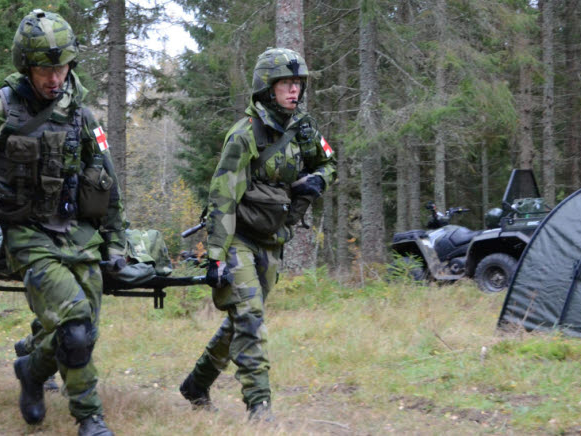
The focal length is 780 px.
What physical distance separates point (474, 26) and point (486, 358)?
11716 mm

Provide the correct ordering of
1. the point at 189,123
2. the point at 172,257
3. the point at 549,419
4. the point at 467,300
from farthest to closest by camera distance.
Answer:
the point at 189,123 → the point at 172,257 → the point at 467,300 → the point at 549,419

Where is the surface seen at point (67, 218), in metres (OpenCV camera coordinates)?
(-1.38, 0.00, 4.75)

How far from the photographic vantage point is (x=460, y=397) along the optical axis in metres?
6.40

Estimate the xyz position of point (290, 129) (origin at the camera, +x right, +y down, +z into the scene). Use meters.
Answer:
(0.00, -0.62, 5.45)

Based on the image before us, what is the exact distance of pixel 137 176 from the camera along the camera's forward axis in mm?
38457

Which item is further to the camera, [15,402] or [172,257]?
[172,257]

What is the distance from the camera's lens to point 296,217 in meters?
5.59

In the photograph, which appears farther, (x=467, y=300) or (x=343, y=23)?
(x=343, y=23)

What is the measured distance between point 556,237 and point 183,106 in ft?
43.5

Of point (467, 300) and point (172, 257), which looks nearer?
point (467, 300)

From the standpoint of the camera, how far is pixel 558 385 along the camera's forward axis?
6.48 m

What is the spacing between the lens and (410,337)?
838cm

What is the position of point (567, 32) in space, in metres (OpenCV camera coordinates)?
(10.14, -6.81, 29.32)

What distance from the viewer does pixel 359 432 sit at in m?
5.55

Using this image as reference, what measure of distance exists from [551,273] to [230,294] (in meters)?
4.99

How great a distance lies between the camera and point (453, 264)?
1417cm

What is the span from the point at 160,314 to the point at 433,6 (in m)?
8.45

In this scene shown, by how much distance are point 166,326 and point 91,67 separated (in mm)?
8969

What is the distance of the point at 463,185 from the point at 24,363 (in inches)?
1165

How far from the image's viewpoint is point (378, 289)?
36.3ft

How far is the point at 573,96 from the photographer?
2757cm

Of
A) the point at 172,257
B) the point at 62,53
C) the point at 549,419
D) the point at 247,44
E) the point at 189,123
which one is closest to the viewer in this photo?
the point at 62,53
